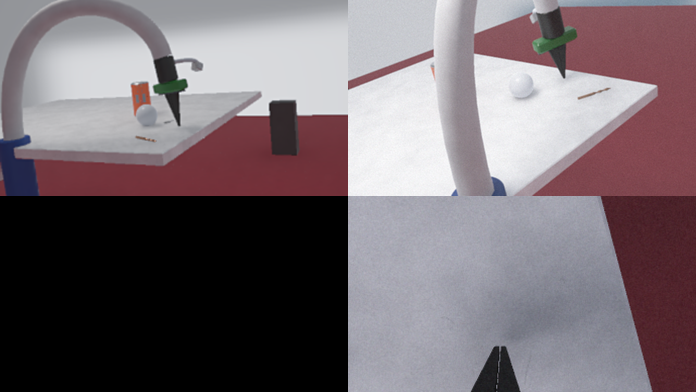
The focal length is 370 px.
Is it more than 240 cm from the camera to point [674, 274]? no
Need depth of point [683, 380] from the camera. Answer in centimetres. 137.7 cm
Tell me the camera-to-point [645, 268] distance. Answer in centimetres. 115.9 cm
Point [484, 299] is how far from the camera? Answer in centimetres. 16.9 cm
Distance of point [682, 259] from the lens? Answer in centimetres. 116.0 cm
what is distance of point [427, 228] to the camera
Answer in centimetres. 15.3 cm
